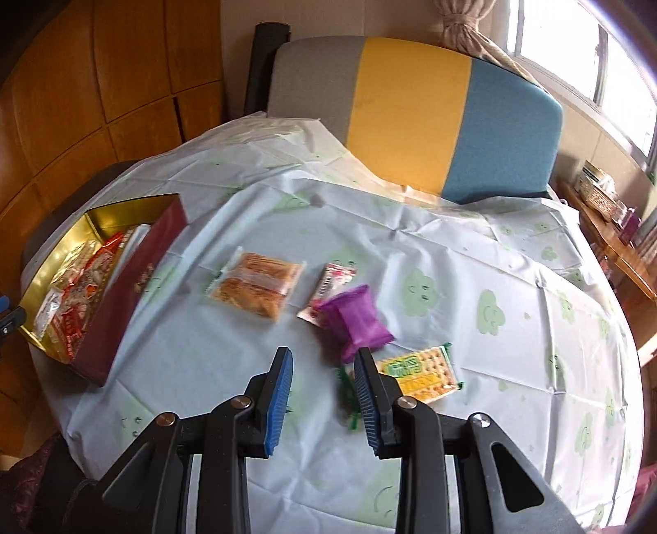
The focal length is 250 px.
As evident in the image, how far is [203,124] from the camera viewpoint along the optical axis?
3.486ft

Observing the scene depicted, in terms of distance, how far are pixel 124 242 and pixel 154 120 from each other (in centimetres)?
101.6

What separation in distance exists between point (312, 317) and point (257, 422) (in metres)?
0.168

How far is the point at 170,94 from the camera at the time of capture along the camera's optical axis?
0.775 m

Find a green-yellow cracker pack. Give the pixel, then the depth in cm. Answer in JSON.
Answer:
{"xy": [423, 370], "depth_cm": 19.9}

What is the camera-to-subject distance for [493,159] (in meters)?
0.612

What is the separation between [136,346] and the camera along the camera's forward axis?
0.210 meters

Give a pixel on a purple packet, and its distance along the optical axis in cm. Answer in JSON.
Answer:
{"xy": [357, 318], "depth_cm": 21.7}

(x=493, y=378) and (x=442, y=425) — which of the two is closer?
(x=442, y=425)

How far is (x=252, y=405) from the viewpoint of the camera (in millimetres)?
77

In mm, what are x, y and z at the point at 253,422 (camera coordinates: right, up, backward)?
(-23, -45, -73)

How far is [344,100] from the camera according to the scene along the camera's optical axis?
2.350 ft

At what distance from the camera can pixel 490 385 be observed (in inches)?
8.00

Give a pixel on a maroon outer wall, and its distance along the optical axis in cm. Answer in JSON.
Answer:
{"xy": [123, 296], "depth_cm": 21.2}

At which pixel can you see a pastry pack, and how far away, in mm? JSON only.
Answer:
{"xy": [257, 290], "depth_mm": 237}

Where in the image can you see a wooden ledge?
[600,228]

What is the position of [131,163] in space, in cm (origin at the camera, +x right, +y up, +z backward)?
(-64.9, 42.0, -59.5)

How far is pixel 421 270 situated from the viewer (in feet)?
0.967

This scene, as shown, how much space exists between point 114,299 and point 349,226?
0.993 feet

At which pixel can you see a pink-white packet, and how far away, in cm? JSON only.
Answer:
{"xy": [333, 288], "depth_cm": 25.4}

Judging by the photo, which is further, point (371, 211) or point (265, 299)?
point (371, 211)

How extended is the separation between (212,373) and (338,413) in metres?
0.117
